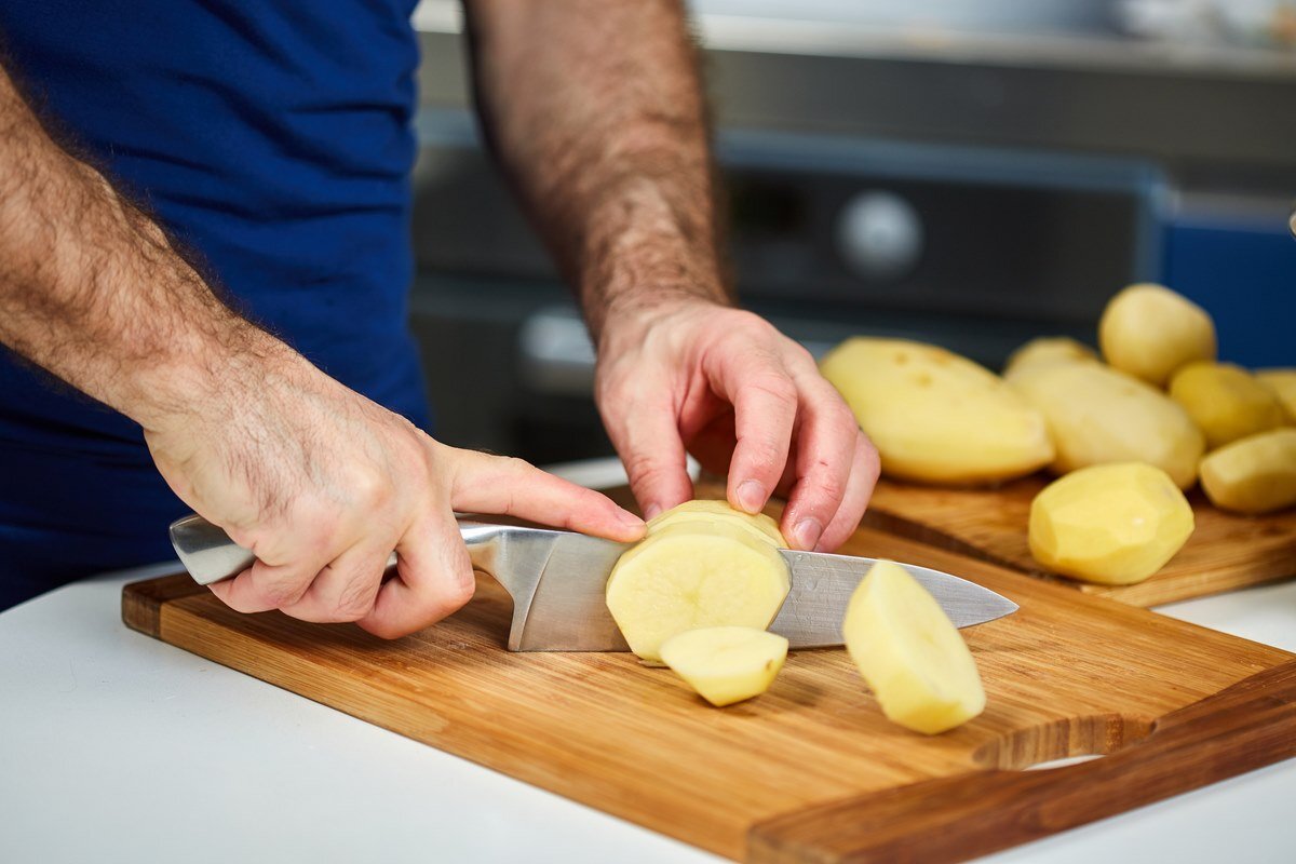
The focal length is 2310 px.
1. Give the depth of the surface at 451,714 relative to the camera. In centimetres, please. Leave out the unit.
79.2
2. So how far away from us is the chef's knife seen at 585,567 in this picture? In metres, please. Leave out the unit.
0.853
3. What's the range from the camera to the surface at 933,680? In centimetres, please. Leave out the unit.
76.3
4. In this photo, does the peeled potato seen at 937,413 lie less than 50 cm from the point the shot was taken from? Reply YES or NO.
NO
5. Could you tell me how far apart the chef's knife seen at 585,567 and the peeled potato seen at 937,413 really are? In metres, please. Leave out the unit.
0.257
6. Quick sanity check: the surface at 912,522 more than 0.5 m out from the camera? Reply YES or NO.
YES
